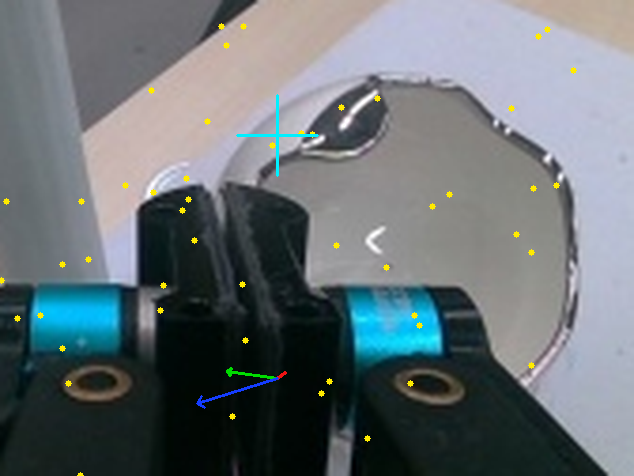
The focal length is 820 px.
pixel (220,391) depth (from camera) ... 8.4 centimetres
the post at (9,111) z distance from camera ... 11.0 centimetres
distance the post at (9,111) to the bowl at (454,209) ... 25.4 centimetres
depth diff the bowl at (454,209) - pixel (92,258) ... 20.2 centimetres
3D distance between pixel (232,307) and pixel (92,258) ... 6.4 centimetres
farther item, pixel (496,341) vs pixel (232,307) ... Pixel (496,341)
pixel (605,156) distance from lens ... 46.3 centimetres
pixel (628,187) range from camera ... 45.0 centimetres
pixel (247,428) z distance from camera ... 8.8 centimetres
